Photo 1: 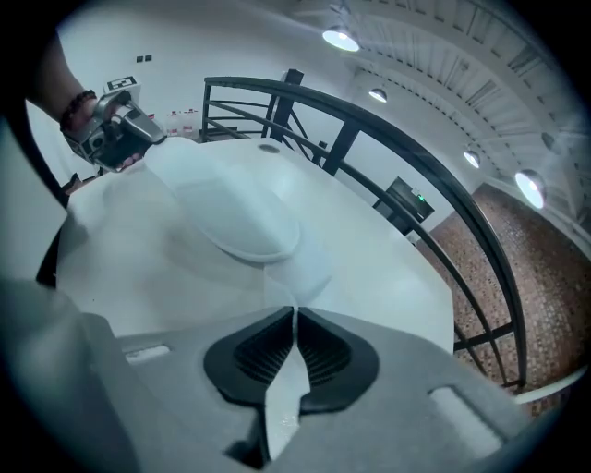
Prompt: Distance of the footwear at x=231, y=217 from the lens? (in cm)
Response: around 17.5 centimeters

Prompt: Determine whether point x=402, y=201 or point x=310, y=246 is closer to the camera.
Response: point x=310, y=246

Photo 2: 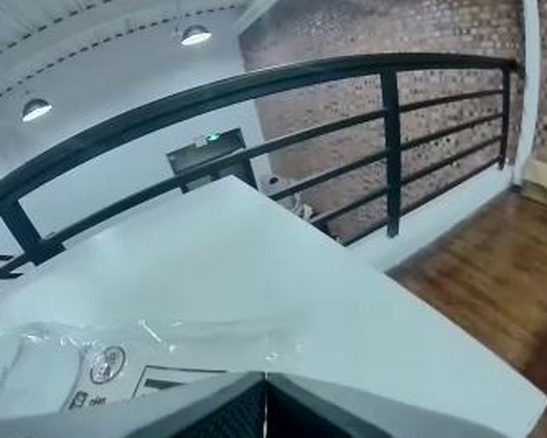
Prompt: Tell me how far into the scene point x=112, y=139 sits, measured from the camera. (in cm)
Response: around 59.7 centimeters

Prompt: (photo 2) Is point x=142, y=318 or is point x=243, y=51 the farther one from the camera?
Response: point x=243, y=51

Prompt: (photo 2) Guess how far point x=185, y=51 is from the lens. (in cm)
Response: around 472.2 centimeters

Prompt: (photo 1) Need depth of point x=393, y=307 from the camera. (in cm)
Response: around 18.2 centimeters

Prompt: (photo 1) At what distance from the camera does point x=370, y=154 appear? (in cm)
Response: around 402.1 centimeters

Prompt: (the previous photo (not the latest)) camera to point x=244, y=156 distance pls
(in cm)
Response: around 29.1 centimeters

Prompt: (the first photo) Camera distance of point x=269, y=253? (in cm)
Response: around 16.5 centimeters

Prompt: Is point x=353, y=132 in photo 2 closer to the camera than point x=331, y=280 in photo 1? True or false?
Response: false

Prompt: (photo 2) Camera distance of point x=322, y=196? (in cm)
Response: around 508.6 centimeters

